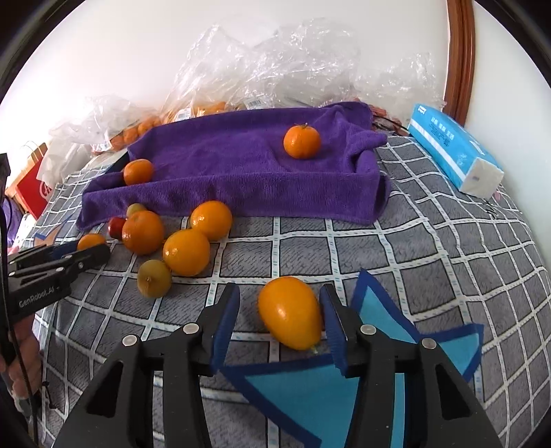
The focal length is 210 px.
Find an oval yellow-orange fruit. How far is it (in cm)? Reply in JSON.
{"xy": [291, 312], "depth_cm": 9.9}
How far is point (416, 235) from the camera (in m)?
0.14
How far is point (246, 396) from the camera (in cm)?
8.3
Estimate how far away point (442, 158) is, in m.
0.20
